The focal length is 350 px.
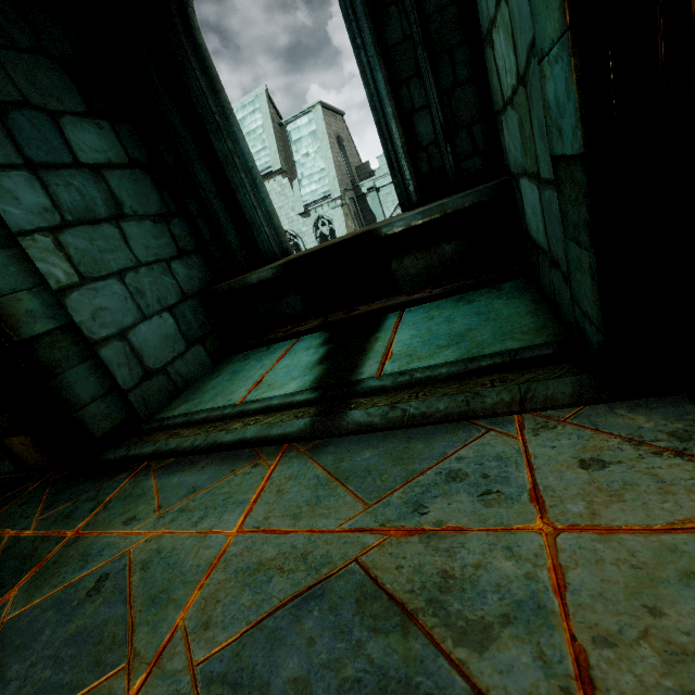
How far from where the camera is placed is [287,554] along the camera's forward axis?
1200 millimetres

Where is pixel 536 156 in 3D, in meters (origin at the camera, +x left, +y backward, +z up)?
(-0.85, -1.56, 0.86)

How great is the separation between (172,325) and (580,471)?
3.28 metres

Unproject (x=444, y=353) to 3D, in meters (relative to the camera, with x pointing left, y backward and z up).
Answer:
(-0.56, -2.02, -0.03)

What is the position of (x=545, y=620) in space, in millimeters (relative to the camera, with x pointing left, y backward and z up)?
(-445, -781, -614)

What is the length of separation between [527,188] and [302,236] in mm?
27025

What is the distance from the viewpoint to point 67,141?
9.01 feet

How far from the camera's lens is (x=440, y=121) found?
107 inches

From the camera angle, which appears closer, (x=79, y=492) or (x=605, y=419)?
(x=605, y=419)

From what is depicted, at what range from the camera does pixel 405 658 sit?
0.81 metres

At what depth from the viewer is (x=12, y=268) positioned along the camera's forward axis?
7.50 feet

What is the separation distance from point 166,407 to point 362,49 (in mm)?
3368

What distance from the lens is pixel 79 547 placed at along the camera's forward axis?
5.52ft

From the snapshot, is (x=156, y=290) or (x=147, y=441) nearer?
(x=147, y=441)

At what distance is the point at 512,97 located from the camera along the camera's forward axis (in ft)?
6.10

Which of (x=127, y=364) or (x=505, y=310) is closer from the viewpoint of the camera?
(x=505, y=310)

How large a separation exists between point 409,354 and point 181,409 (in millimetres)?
1894

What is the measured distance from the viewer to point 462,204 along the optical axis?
2.63m

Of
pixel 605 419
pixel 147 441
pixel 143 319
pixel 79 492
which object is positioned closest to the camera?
pixel 605 419

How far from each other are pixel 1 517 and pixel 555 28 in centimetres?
383

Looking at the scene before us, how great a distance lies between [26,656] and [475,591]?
1556mm

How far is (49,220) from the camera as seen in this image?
2.51m

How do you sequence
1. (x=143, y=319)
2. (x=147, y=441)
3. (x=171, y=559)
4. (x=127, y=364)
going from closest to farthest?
(x=171, y=559), (x=147, y=441), (x=127, y=364), (x=143, y=319)
